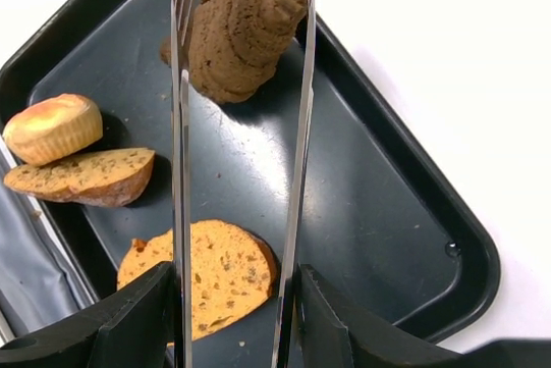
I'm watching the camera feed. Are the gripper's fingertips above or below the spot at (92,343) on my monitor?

above

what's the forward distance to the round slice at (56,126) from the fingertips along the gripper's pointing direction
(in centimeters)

13.5

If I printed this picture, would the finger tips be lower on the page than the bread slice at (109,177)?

yes

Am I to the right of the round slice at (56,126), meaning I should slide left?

yes

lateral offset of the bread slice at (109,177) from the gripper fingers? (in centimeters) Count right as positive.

-8.8

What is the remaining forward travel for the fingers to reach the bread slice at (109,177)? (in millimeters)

109

